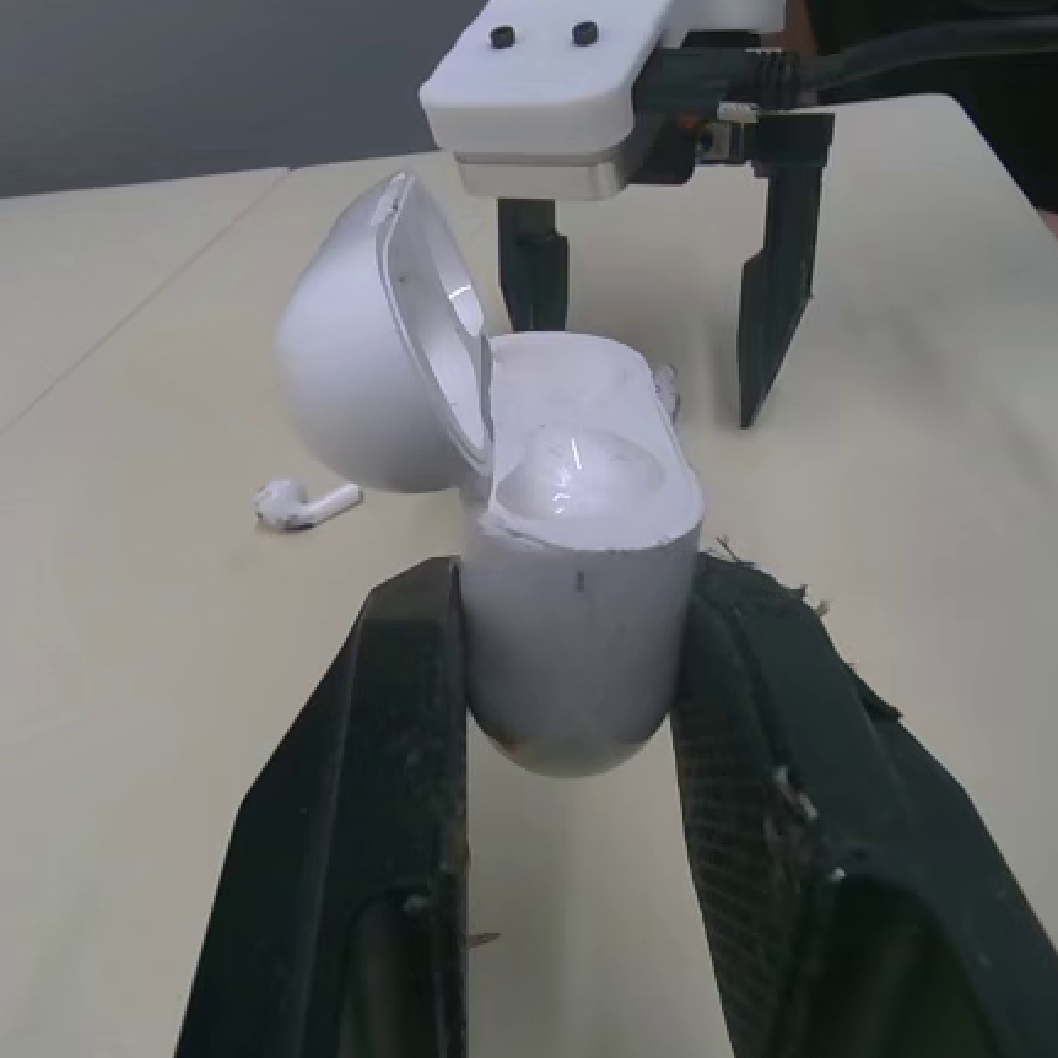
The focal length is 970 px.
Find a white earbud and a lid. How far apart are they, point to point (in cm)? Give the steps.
White earbud: at (281, 501), depth ≈ 27.4 cm
Lid: at (384, 354), depth ≈ 7.5 cm
Gap across the image ≈ 5.2 cm
Depth gap = 27.4 - 7.5 = 19.9 cm
Distance = √(gap across the image² + depth gap²) = √(5.2² + 19.9²) = 20.6 cm
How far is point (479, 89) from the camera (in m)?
0.20
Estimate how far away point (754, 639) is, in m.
0.07
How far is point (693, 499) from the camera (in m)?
0.08
